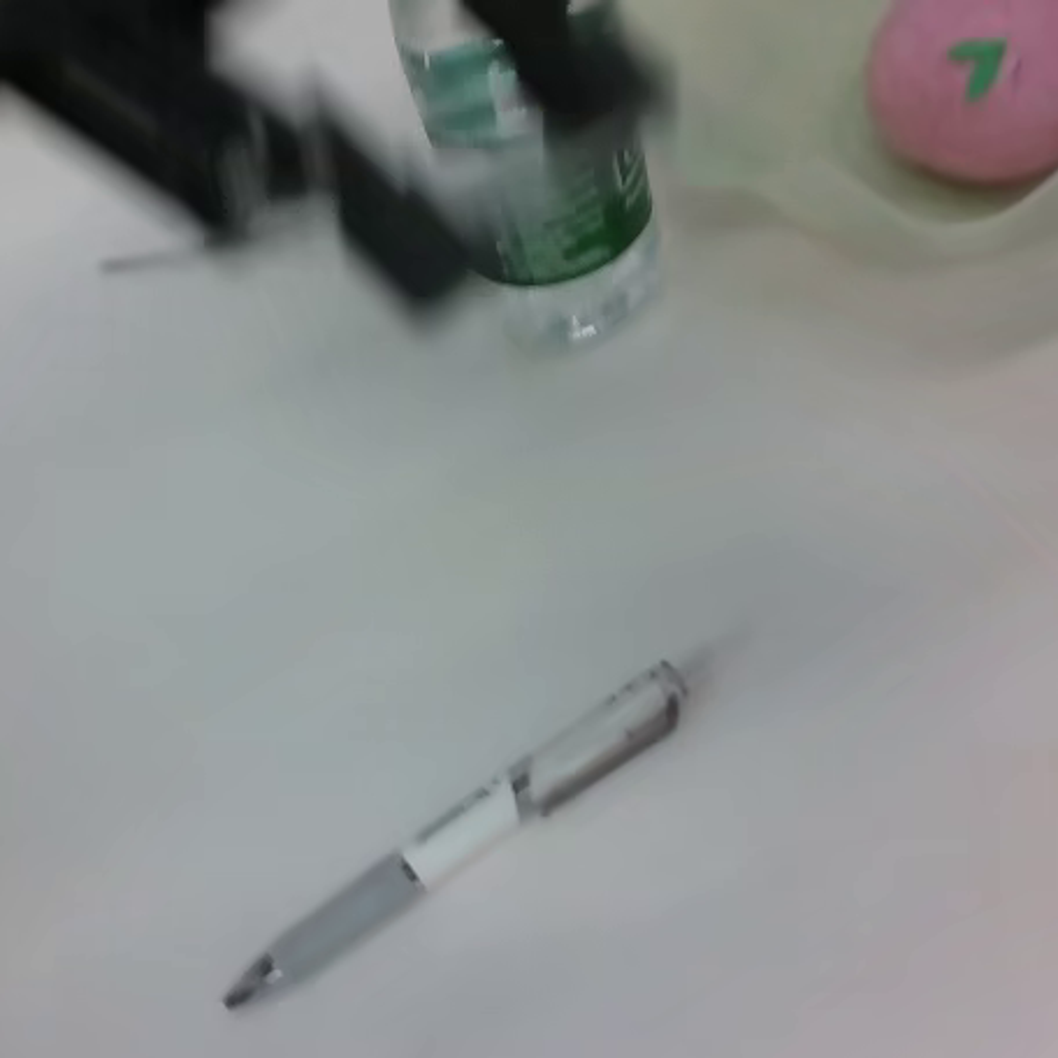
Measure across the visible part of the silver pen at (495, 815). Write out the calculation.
Physical span ≈ 14.0 cm
Edges: (226, 1006), (685, 682)
Span in pixels = sqrt((685 - 226)^2 + (1006 - 682)^2) = 562 px
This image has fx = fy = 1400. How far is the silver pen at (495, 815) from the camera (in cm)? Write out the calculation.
Depth = focal length * physical span / span in pixels = 1400 * 14.0 / 562 = 34.9 cm
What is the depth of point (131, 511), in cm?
46.3
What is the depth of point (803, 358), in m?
0.414
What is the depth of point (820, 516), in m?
0.381
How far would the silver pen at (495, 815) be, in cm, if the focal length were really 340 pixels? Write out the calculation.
Depth = focal length * physical span / span in pixels = 340 * 14.0 / 562 = 8.5 cm
